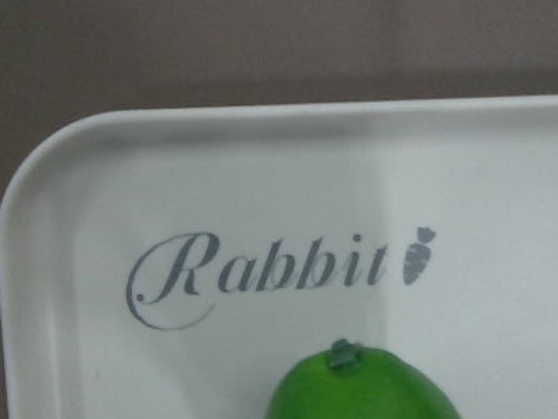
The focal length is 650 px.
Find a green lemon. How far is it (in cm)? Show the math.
Location: (349, 402)
Endpoints: (271, 400), (447, 400)
Span in pixels = 447 - 271 = 176 px
True span ≈ 4.1 cm
Depth = focal length × true span / span in pixels = 650 × 4.1 / 176 = 15.1 cm
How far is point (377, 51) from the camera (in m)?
0.186
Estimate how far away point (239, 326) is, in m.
0.186
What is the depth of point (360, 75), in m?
0.186
